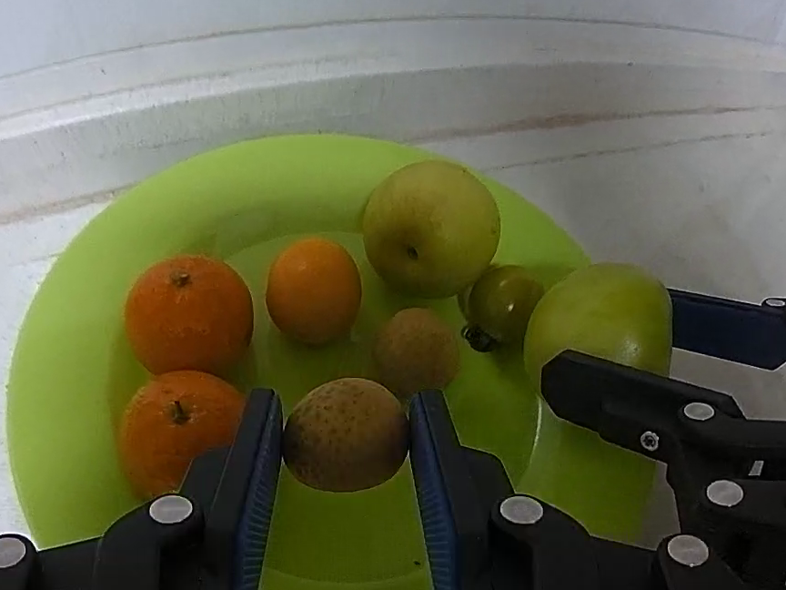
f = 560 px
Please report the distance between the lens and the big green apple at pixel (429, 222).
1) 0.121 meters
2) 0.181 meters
2)
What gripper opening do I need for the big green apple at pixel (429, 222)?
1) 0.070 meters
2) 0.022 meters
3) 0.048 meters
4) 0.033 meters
3)
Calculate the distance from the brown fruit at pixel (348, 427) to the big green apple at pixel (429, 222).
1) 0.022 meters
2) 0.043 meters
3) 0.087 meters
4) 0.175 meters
3)
